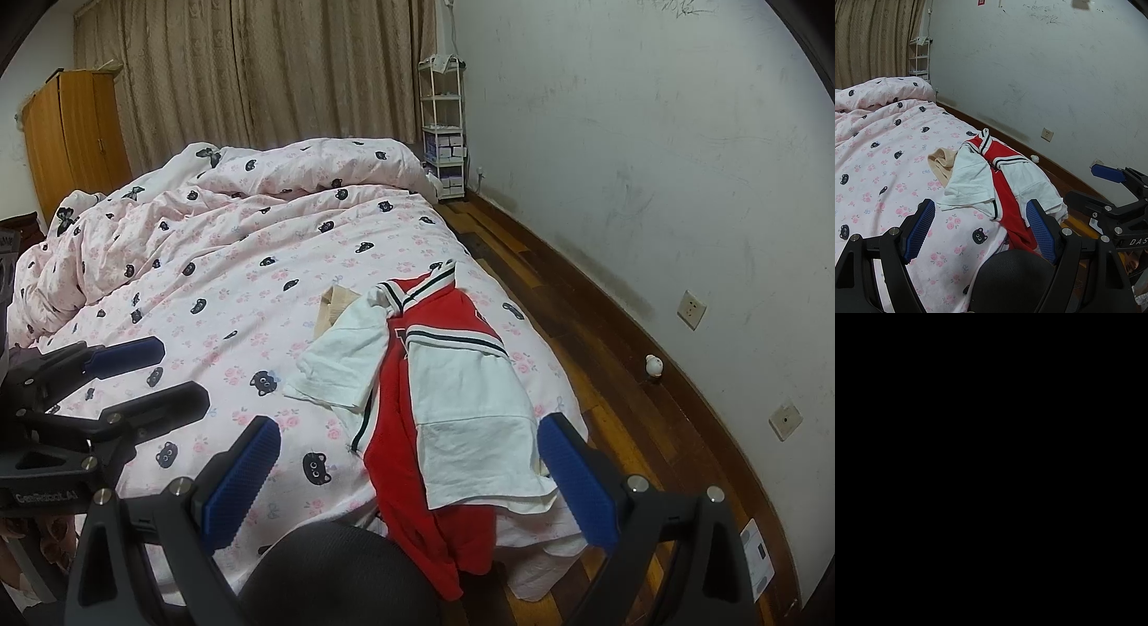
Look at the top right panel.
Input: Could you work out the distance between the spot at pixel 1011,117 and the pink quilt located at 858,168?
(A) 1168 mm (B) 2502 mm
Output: A
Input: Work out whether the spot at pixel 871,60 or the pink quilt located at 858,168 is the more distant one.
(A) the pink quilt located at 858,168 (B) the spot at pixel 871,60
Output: B
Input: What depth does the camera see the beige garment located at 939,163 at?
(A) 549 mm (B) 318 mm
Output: B
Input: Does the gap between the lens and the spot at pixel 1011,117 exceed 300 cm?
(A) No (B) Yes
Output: A
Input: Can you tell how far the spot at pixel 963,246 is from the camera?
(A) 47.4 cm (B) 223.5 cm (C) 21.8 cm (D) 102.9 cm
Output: C
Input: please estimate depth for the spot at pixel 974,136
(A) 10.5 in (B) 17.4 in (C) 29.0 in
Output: B
